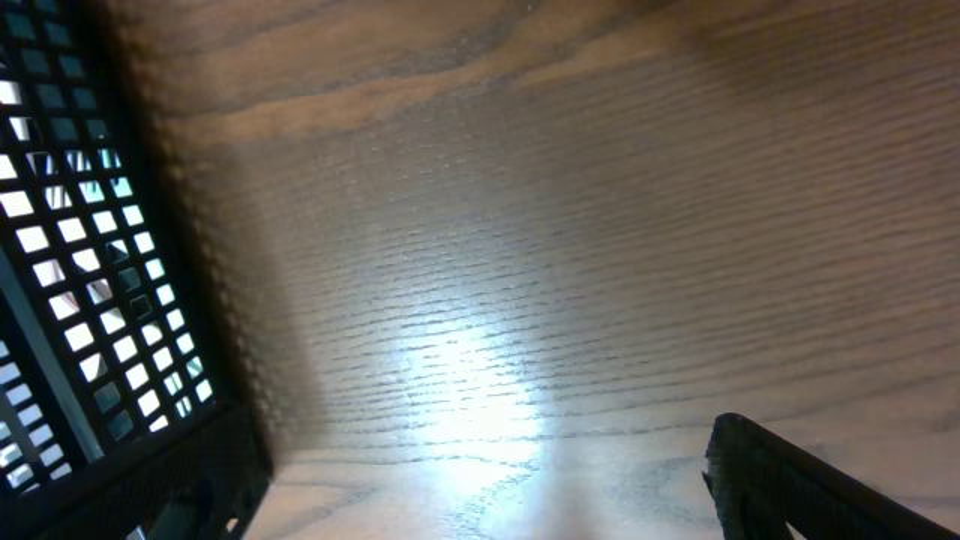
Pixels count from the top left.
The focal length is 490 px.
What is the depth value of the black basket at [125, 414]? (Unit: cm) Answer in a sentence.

The depth is 18.6 centimeters.

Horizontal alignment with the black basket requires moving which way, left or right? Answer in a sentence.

For the black basket, it's left.

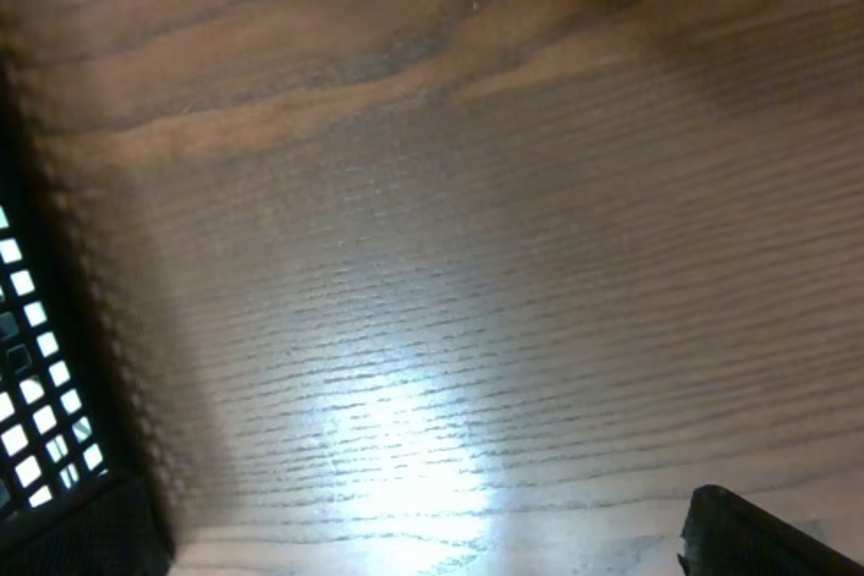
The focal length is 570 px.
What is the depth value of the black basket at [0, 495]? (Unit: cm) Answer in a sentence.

The depth is 18.2 centimeters.

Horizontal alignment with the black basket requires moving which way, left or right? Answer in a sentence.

For the black basket, it's left.

